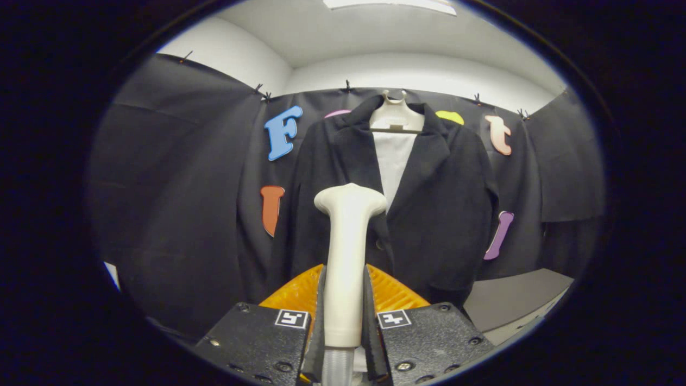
Determine whether the cream garment steamer located at <345, 258> is positioned farther from the camera than the dark jacket located at <440, 203>. (yes/no)
Answer:
no
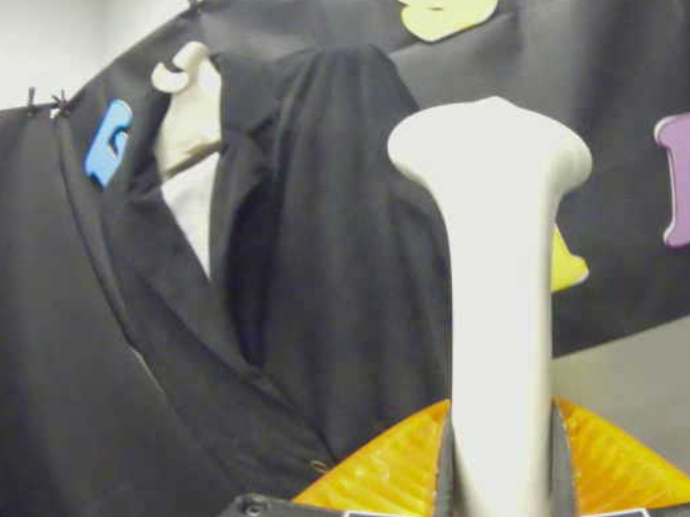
Determine whether the white garment steamer located at <500, 305> is positioned farther from the camera than point <592, 262>. (yes/no)
Answer:
no
